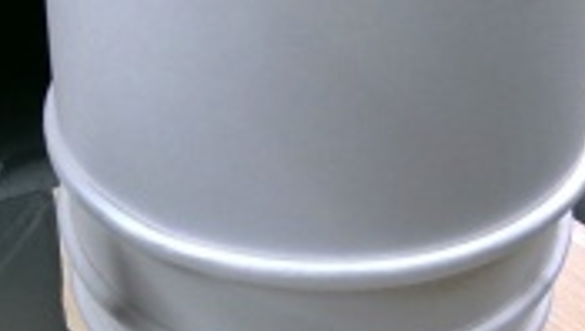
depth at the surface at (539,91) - 76 mm
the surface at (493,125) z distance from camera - 75 mm
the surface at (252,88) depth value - 69 mm
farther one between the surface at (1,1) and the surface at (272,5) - the surface at (1,1)
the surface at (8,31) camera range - 1108 mm
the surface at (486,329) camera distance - 87 mm
